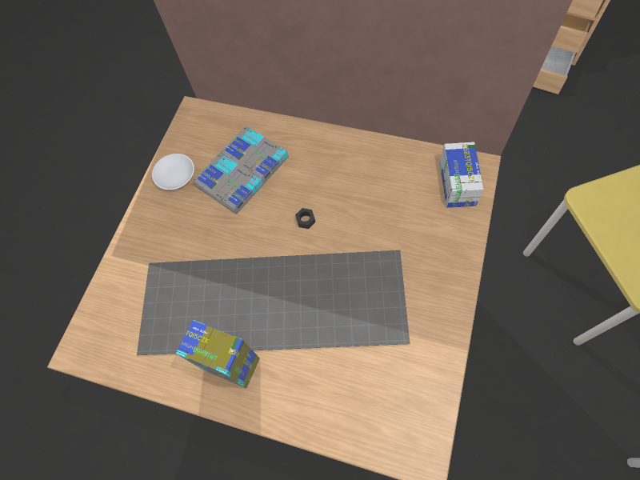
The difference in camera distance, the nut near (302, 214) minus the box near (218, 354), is 27.0 cm.
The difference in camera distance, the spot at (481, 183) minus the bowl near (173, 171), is -15.1 cm.
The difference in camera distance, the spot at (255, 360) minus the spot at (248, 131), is -23.5 cm.
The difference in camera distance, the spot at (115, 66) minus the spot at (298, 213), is 148.9 cm.
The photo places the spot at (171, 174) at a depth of 114.9 cm.
